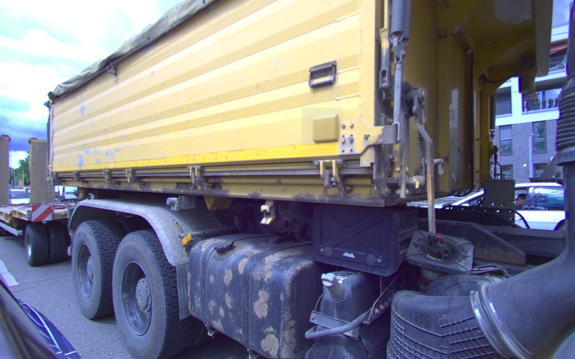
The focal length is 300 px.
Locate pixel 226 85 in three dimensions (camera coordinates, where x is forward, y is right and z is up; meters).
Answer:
(1.55, -0.30, 0.47)

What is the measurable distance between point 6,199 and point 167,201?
1349 centimetres

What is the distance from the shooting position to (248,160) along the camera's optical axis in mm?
1506

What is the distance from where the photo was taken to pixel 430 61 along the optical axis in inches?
49.2

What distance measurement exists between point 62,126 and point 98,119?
1162 mm

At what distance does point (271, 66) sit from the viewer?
1.43m

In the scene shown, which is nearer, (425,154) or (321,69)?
(321,69)

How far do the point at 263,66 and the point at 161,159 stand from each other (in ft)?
3.30

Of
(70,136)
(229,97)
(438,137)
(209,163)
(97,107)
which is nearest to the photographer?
(438,137)

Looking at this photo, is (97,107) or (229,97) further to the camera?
(97,107)

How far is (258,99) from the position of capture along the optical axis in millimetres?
1823

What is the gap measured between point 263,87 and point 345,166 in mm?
743

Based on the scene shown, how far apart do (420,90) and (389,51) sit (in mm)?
363

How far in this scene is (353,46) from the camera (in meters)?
1.14

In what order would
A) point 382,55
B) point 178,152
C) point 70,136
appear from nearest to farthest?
point 382,55 → point 178,152 → point 70,136

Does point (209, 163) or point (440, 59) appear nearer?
point (440, 59)

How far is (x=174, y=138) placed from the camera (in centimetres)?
168

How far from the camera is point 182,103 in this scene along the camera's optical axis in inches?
62.6

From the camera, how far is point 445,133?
118 centimetres

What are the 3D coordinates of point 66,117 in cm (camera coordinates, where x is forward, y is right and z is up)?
(348, -252, 69)

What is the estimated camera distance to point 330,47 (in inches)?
47.6

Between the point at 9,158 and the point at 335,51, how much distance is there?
1559cm

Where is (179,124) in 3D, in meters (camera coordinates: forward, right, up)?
(1.63, -0.57, 0.29)
